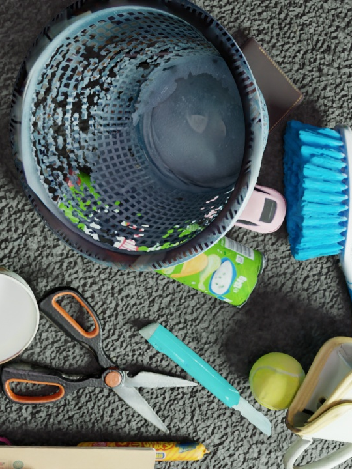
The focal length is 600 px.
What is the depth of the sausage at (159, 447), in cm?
70.1
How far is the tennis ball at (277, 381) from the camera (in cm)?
69.7
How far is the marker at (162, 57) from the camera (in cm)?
66.5
